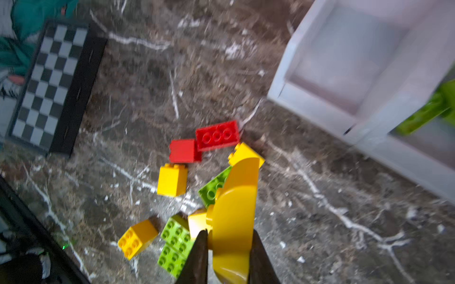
1. With respect to the image's vertical axis, is the yellow square brick at 173,173 displaced down or up from the green brick at 171,260?
Up
2. Is the yellow square brick at 173,173 narrower than a width of 90 mm?
Yes
